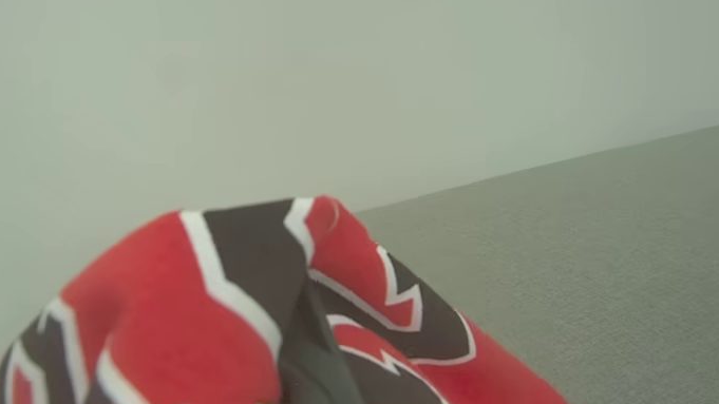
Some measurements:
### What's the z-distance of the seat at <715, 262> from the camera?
48.7 centimetres

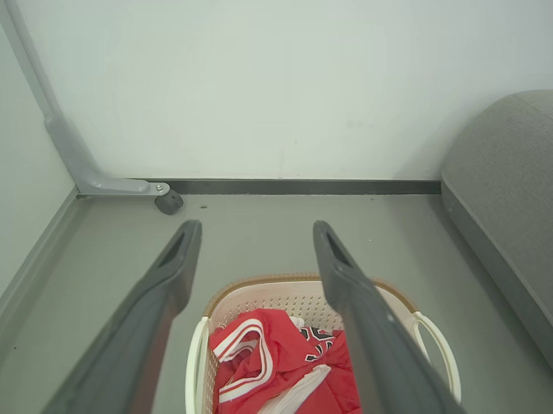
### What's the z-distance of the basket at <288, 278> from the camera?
39.7 centimetres

